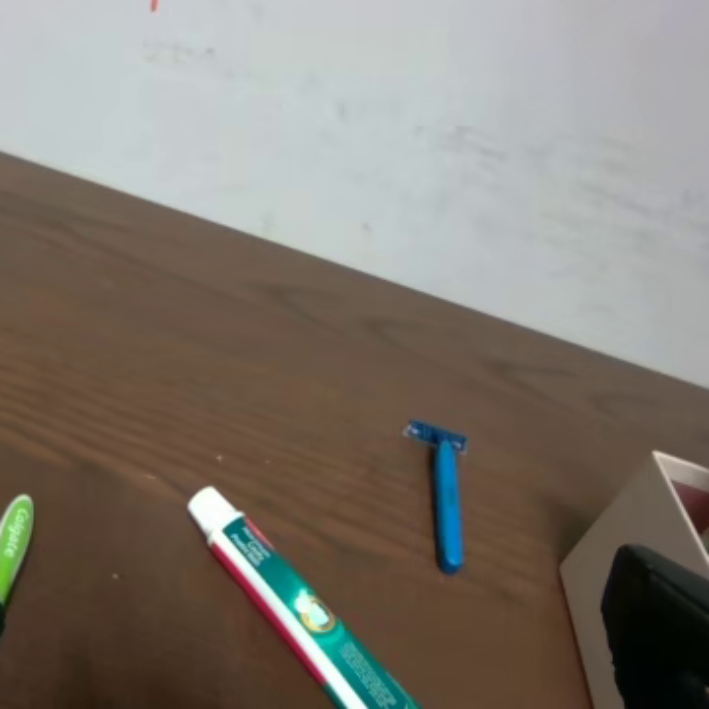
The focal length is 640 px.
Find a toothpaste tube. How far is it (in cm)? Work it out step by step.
Position in the image: (341, 662)
Edge pixels: (277, 628), (314, 593)
Span in the image = √((314 − 277)² + (628 − 593)²) = 51 px
True span ≈ 2.1 cm
Depth = focal length × true span ÷ span in the image = 640 × 2.1 ÷ 51 = 26.4 cm
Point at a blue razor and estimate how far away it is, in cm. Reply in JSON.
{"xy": [450, 442], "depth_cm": 40.2}
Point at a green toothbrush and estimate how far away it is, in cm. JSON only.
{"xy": [12, 538], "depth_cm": 26.1}
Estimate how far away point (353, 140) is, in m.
0.56
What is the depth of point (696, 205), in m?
0.55
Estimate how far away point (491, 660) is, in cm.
29.3
